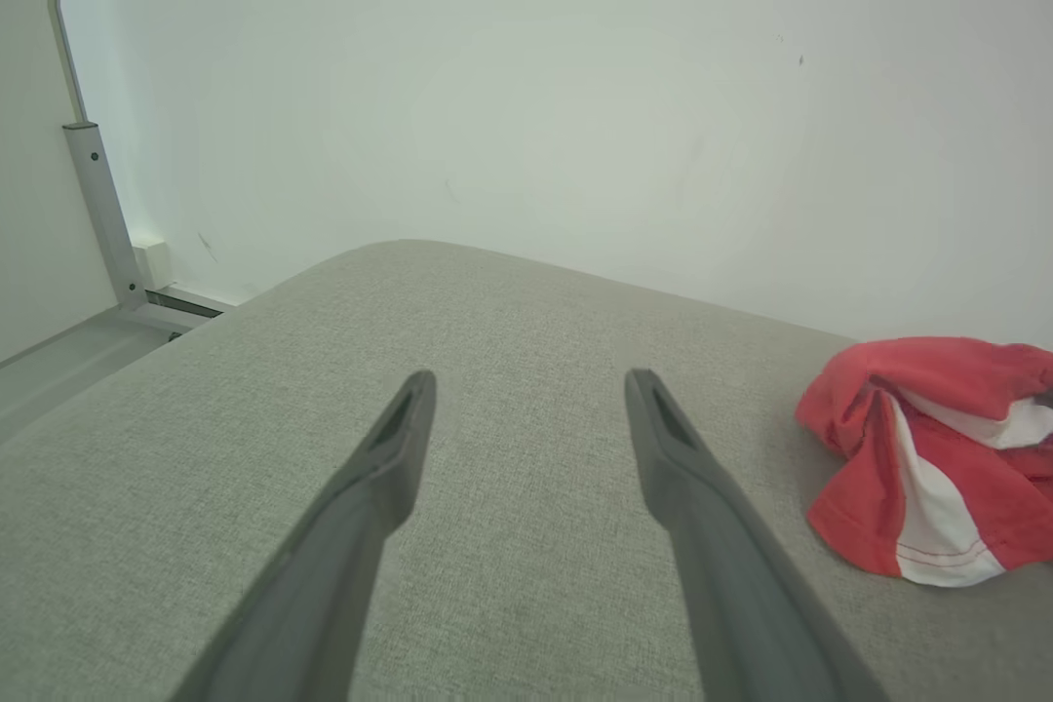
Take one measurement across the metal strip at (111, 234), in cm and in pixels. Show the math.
Physical span ≈ 29.8 cm
Endpoints: (80, 123), (133, 309)
Span in the image = √((133 − 80)² + (309 − 123)²) = 193 px
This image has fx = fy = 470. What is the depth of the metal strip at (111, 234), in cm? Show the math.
Depth = focal length × physical span ÷ span in the image = 470 × 29.8 ÷ 193 = 72.6 cm
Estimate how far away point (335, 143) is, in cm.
67.3
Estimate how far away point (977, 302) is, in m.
0.56
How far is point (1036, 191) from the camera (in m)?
0.49
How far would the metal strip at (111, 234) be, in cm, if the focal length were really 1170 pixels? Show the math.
Depth = focal length × physical span ÷ span in the image = 1170 × 29.8 ÷ 193 = 180.7 cm
